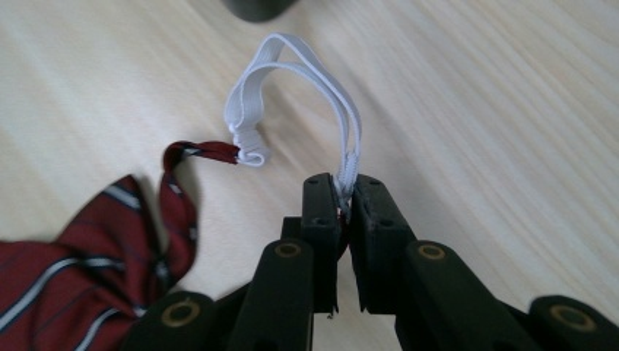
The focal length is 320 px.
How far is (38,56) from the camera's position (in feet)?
0.515

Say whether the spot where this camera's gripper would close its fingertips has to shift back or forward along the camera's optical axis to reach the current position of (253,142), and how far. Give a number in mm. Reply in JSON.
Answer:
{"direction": "forward", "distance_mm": 33}

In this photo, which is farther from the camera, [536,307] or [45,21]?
[45,21]

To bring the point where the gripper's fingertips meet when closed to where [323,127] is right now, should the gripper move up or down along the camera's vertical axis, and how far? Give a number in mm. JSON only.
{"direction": "up", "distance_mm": 29}

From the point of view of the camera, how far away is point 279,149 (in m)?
0.151

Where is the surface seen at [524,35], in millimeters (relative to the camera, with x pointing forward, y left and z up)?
(146, -100, 65)

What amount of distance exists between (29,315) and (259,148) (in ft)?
0.413

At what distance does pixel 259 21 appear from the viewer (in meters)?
0.149

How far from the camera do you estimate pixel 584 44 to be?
14.5 centimetres

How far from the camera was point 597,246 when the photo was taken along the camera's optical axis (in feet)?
0.469

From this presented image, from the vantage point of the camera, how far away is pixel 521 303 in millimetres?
144

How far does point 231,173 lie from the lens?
0.497 ft

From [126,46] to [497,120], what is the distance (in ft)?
0.595

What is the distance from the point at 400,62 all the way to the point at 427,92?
19 millimetres

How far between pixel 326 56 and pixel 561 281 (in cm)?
15.0

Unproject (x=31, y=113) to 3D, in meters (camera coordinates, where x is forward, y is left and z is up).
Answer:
(0.157, 0.138, 0.031)

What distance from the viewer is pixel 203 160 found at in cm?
15.2

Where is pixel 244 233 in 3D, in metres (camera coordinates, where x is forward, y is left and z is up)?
(0.151, 0.031, -0.027)

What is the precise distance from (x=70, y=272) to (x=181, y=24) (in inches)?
4.94

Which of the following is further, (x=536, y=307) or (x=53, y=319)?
(x=53, y=319)

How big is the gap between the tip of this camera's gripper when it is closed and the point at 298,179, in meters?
0.040

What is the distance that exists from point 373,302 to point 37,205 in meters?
0.171

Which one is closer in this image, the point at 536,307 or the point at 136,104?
the point at 536,307

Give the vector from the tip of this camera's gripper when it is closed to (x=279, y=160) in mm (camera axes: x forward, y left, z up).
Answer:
(38, 23, 14)

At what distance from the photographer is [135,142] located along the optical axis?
0.505ft
